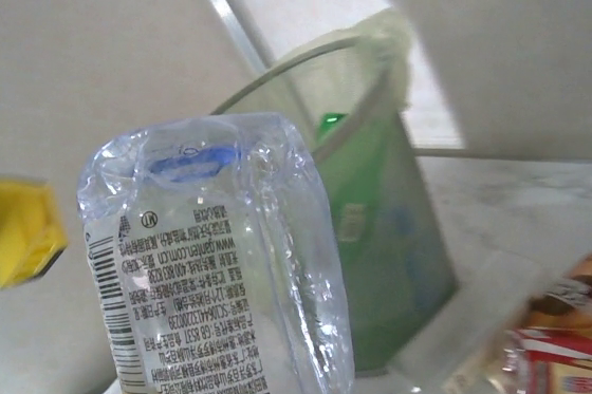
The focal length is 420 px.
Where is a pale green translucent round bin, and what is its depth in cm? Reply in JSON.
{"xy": [398, 274], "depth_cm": 38.2}
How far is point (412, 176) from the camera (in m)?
0.365
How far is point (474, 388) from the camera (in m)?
0.395
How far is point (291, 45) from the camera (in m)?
0.744
